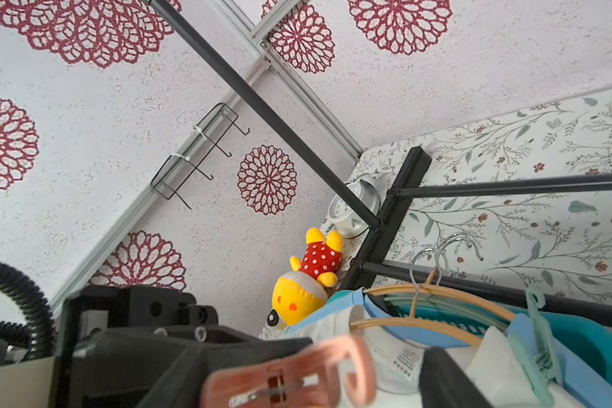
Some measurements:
Quick check: fingertips to the blue garment at pixel (604, 400), along the approach axis, how far? Tell me briefly. -> Around 7.6 cm forward.
So is the teal basket at pixel (599, 345) left of the fingers, or right of them? Tell me briefly. -> The answer is right.
What is the forward (approach-axis) distance from the jaw tips to the teal basket at pixel (599, 345)? Tell me briefly. -> Close to 11.9 cm.
Is the mint green clothespin at pixel (537, 339) still farther away than 5.3 cm along the line the tool tip is pointing? True or false? -> True
Is the blue garment at pixel (604, 400) higher or lower than the gripper's aim point in the wrist camera, and by what distance? Tell me briefly. -> Roughly 13.3 cm down.
hmm, the mint green clothespin at pixel (537, 339)... left of my hand or right? Tell me briefly. -> Easy: right.
How far apart sideways are the gripper tips and the blue garment at pixel (604, 400), and in what direction? Tell me briefly. -> 17.9 cm right, approximately.
